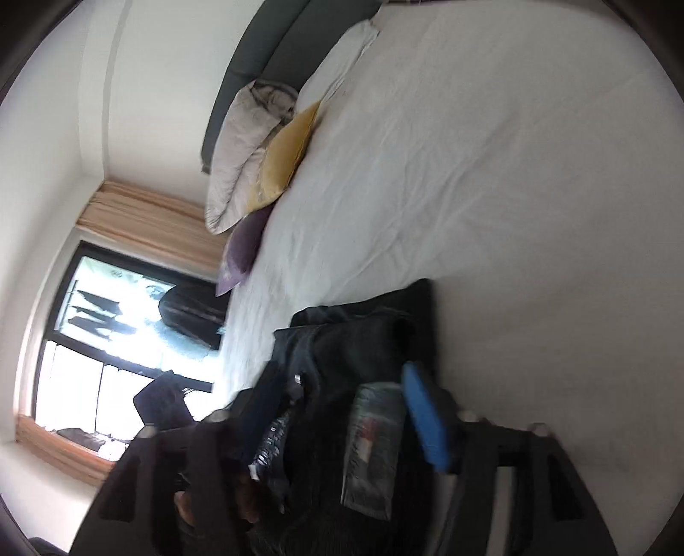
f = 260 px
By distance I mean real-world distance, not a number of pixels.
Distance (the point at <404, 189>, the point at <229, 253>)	91.6 cm.
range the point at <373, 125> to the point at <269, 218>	73.4 cm.
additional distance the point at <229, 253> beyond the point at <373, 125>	63.9 cm.
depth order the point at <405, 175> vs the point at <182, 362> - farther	The point at <182, 362>.
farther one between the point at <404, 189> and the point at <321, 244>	The point at <321, 244>.
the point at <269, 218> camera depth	100.3 cm.
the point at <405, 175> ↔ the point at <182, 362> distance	260.2 cm.
